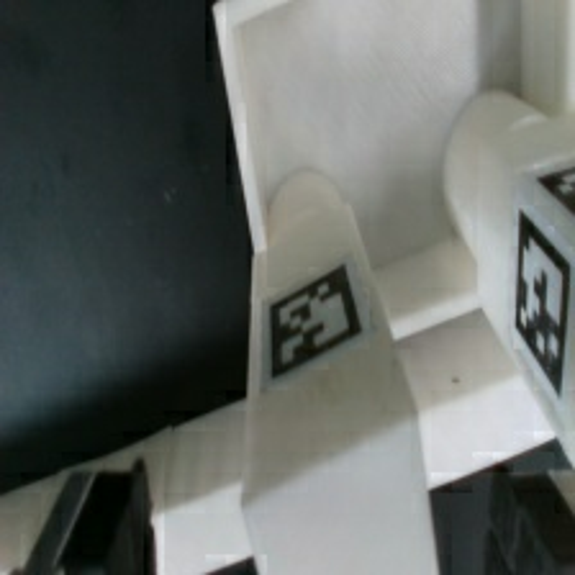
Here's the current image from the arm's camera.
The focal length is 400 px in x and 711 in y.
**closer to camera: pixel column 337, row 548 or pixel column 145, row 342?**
pixel column 337, row 548

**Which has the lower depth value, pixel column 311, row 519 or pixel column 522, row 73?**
pixel column 311, row 519

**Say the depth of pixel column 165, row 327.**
around 0.164 m

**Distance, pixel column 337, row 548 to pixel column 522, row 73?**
around 0.127 m

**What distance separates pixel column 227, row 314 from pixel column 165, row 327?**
around 0.025 m

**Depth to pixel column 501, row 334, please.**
around 0.124 m

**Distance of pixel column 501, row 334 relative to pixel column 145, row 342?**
around 0.130 m

